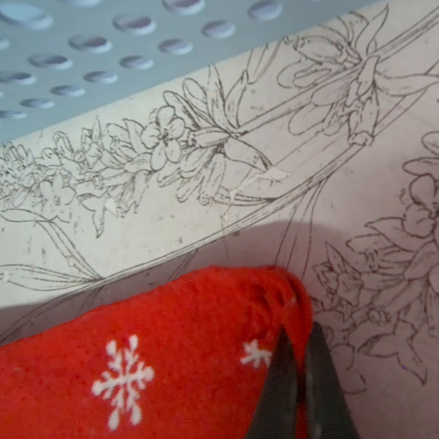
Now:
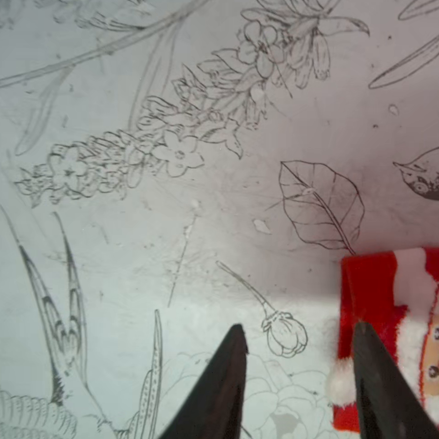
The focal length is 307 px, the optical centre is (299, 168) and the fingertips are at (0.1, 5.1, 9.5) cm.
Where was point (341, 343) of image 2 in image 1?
out of view
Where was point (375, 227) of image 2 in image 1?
out of view
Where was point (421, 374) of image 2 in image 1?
out of view
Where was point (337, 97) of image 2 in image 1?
out of view
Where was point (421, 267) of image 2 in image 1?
out of view
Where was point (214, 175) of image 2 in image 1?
[385, 408]
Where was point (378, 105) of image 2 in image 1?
out of view
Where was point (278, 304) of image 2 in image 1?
out of view
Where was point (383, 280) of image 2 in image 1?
out of view
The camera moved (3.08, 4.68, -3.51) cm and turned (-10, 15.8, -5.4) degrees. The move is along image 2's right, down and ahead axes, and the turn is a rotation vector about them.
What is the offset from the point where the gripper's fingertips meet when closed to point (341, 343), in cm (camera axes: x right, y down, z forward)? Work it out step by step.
Same point in image 1: out of view, so can't triangulate
Depth ≈ 14.0 cm
Right of the camera ≈ 1.9 cm
Down from the camera ≈ 7.4 cm
Offset = (right, down, depth) - fingertips = (1.9, 7.4, 14.0) - (0.1, 5.1, 9.5) = (1.8, 2.3, 4.5) cm
Would the fingertips close on that exact spot? no
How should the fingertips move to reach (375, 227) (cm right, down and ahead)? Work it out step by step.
Same point in image 1: out of view, so can't triangulate
Depth ≈ 13.9 cm
Right of the camera ≈ 3.4 cm
Down from the camera ≈ 2.5 cm
Offset = (right, down, depth) - fingertips = (3.4, 2.5, 13.9) - (0.1, 5.1, 9.5) = (3.3, -2.6, 4.4) cm
Would the fingertips close on that exact spot? no
